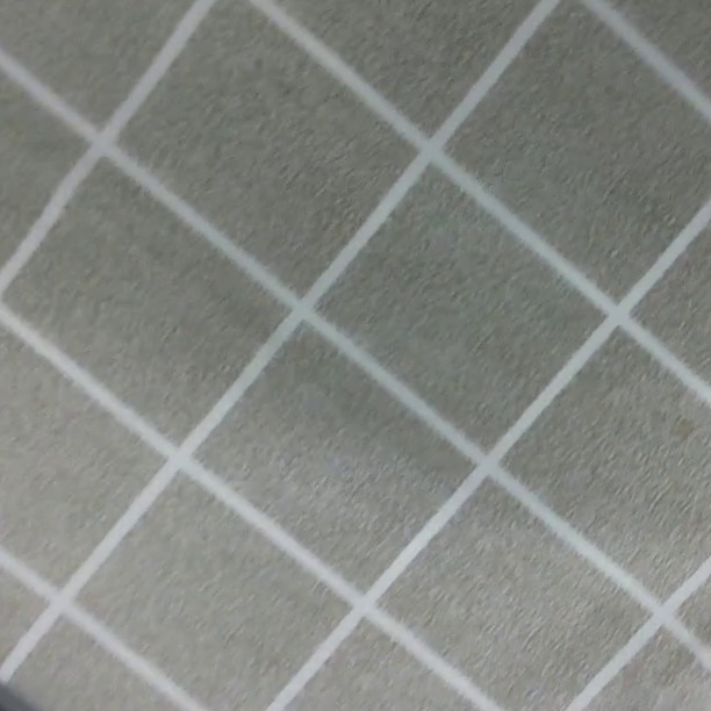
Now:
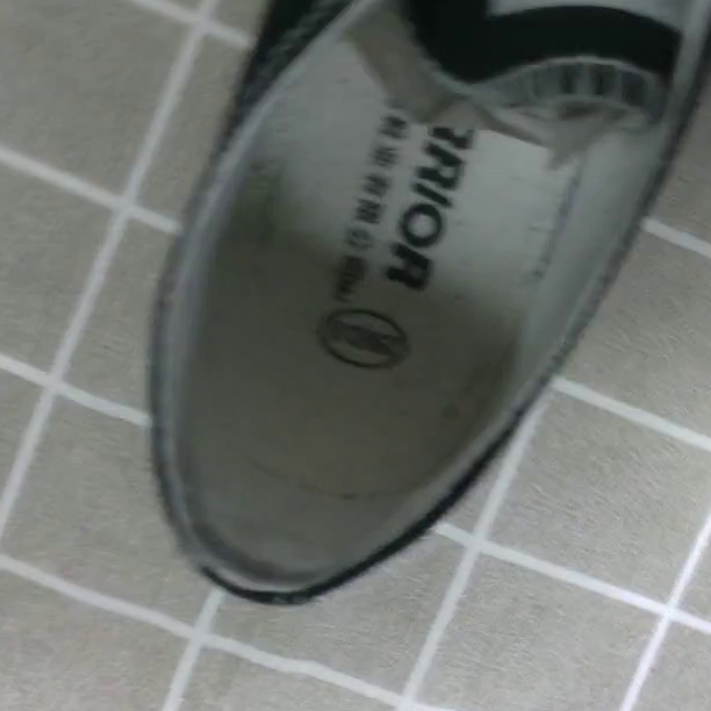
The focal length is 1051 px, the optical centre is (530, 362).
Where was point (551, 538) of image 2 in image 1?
out of view
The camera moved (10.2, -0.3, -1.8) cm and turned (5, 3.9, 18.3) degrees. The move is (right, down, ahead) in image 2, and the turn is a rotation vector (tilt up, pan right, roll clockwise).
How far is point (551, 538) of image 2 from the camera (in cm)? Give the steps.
Same point in image 1: out of view, so can't triangulate
Depth: about 23.7 cm
